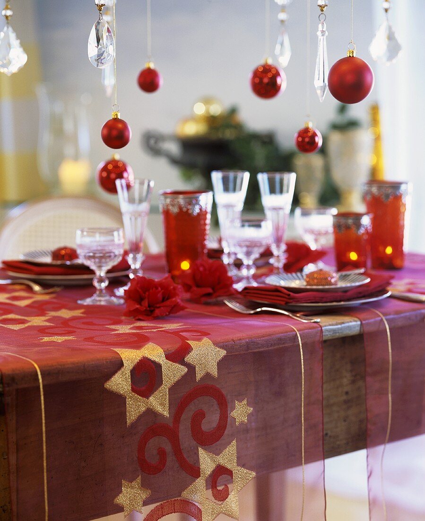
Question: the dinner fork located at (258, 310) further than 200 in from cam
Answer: no

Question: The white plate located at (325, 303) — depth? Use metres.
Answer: 1.779 m

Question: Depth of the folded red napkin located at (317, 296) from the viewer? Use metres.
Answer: 1.786 m

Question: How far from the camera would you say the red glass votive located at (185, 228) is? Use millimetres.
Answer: 2054 mm

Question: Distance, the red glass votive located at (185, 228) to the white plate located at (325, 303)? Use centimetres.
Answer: 38.6 cm

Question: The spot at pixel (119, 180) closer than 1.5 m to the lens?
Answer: no

